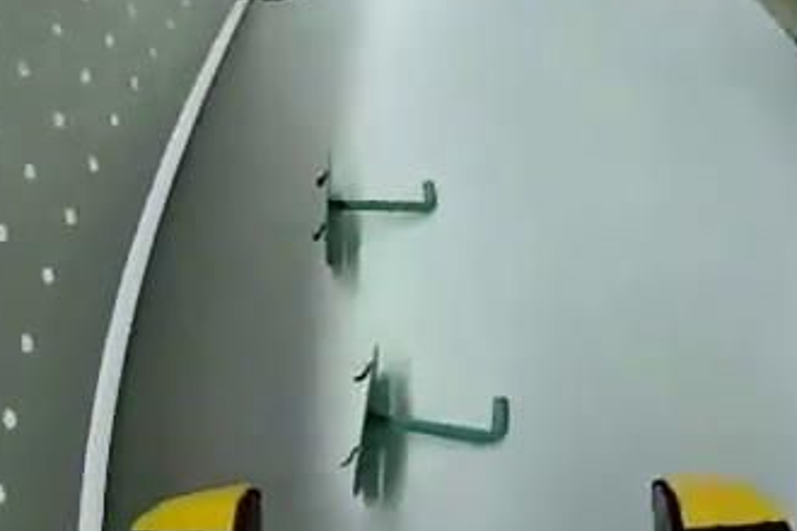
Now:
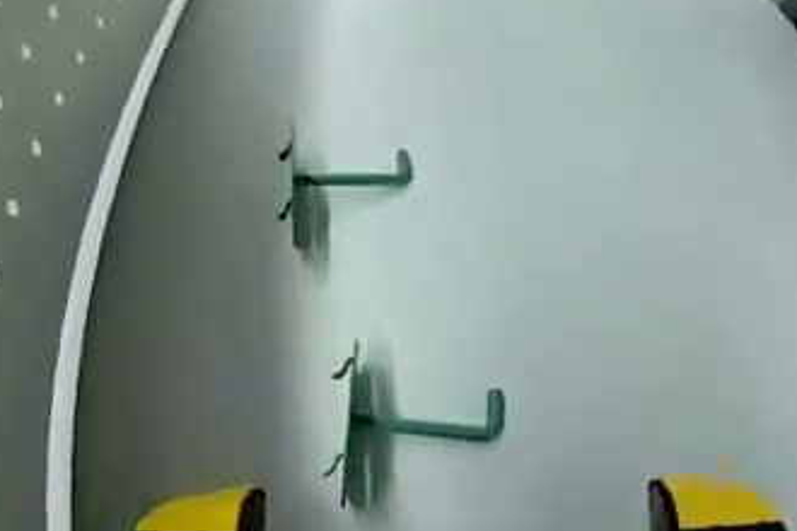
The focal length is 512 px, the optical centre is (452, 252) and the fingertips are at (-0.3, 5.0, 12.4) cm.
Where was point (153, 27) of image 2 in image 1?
[200, 59]
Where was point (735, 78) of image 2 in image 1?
[747, 112]
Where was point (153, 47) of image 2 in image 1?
[200, 79]
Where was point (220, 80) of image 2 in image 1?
[263, 112]
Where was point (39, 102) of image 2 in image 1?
[96, 122]
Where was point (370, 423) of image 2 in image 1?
[385, 421]
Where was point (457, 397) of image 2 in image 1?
[470, 404]
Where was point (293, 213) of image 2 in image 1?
[326, 235]
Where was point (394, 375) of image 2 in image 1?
[412, 380]
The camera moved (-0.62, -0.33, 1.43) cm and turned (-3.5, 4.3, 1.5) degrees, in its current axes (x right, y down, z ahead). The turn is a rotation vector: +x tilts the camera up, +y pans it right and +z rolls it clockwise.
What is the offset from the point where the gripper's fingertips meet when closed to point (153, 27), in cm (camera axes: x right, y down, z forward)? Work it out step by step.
Same point in image 1: (200, 59)
Lens distortion: too large to triangulate
Depth by eye ≈ 22.5 cm
Right of the camera ≈ -16.4 cm
Down from the camera ≈ -12.3 cm
From the fingertips = (right, down, depth) - fingertips = (-16.4, -12.3, 22.5) - (-0.3, 5.0, 12.4) = (-16.1, -17.3, 10.1) cm
If I closed now, would that point be between the fingertips? no
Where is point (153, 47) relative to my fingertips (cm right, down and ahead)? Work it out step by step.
Same point in image 1: (200, 79)
Lens distortion: too large to triangulate
Depth by eye ≈ 22.5 cm
Right of the camera ≈ -16.1 cm
Down from the camera ≈ -11.1 cm
From the fingertips = (right, down, depth) - fingertips = (-16.1, -11.1, 22.5) - (-0.3, 5.0, 12.4) = (-15.8, -16.1, 10.1) cm
If I closed now, would that point be between the fingertips? no
